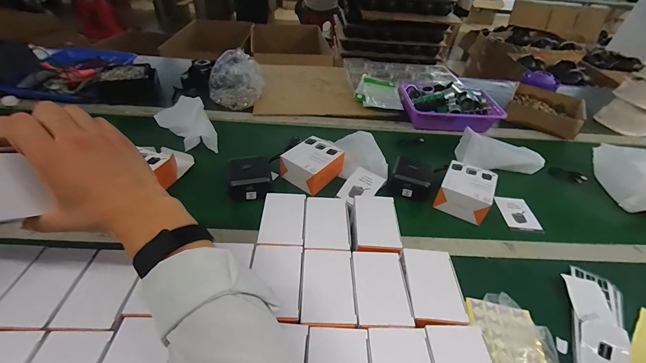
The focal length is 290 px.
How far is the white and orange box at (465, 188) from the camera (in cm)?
63.6
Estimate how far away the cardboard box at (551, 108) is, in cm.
95.5
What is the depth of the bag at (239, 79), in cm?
93.0
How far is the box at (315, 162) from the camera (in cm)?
67.2
